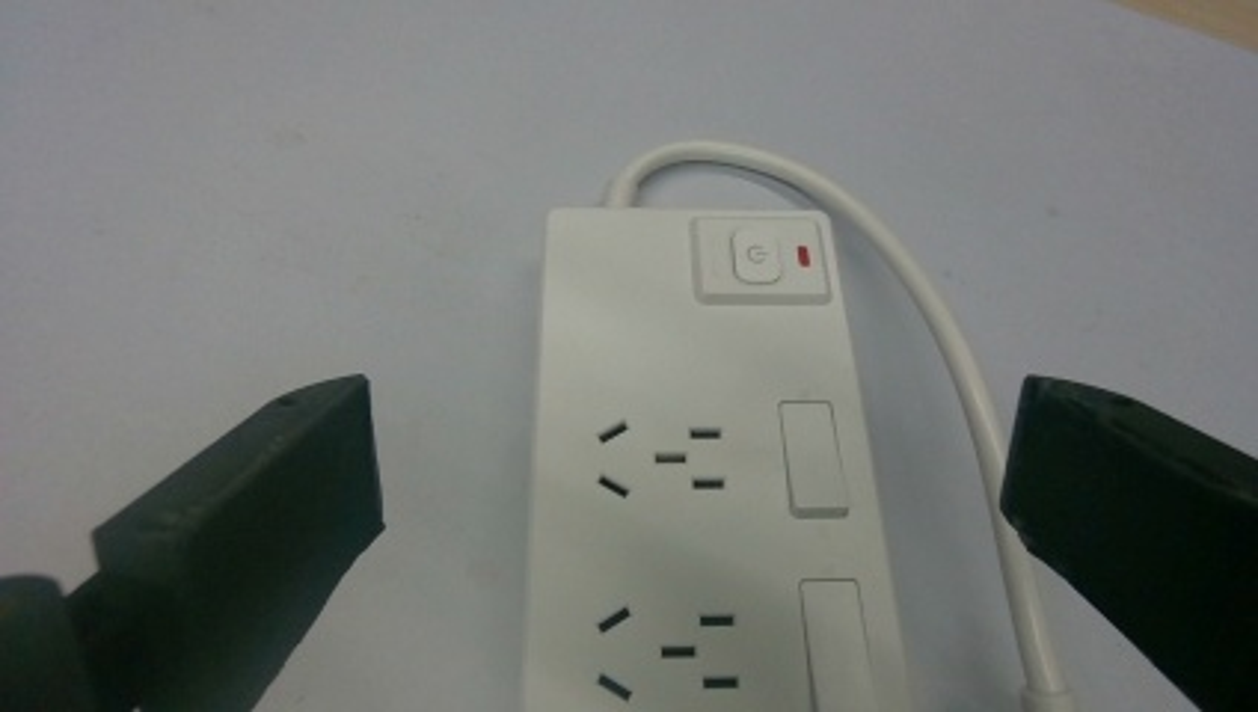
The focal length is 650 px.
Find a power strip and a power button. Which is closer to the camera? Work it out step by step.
Power strip: pixel (713, 597), depth ≈ 14.7 cm
Power button: pixel (758, 253), depth ≈ 18.2 cm
Depths: 14.7 < 18.2
Answer: power strip
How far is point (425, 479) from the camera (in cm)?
17.9
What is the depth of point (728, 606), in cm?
14.6
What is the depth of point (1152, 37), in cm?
26.4
